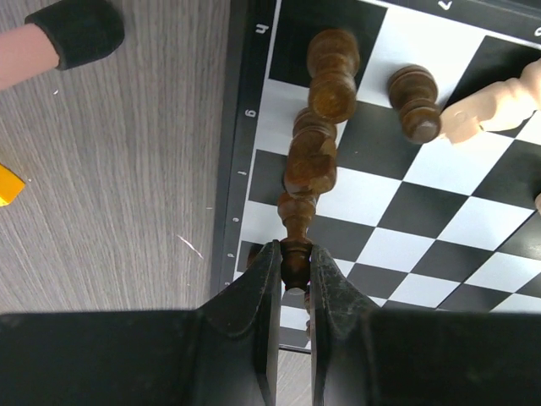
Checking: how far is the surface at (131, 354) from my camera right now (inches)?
1.3 in
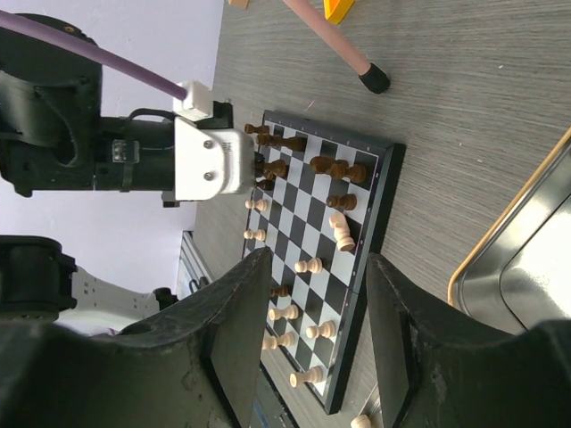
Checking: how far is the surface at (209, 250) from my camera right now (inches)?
32.7 in
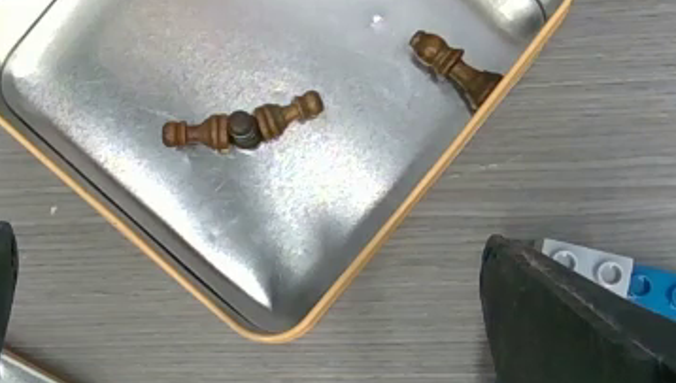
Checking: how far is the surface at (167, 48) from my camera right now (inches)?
14.1 in
